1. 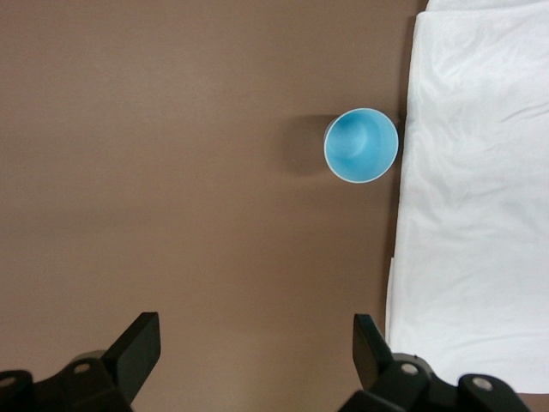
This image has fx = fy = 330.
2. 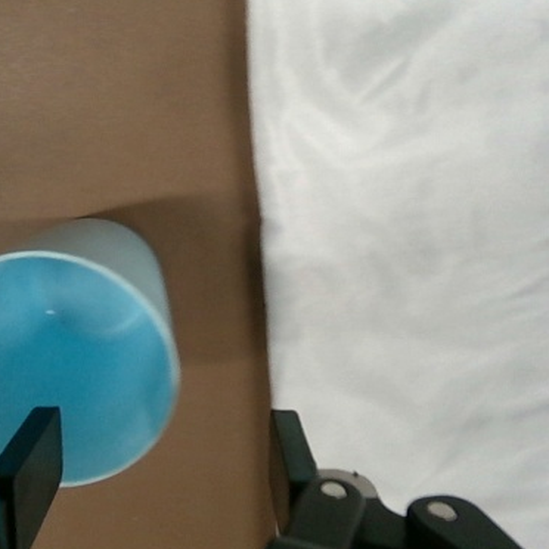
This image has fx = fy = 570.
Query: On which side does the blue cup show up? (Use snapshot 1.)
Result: Right.
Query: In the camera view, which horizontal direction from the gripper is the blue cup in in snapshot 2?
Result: Left.
